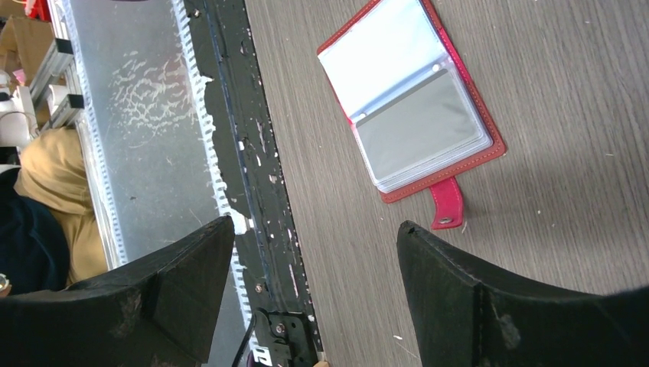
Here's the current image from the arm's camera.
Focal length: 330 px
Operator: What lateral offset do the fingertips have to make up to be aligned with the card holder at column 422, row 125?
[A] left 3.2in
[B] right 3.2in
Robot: [B] right 3.2in
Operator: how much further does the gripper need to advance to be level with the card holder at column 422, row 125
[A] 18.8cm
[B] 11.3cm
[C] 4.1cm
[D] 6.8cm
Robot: [B] 11.3cm
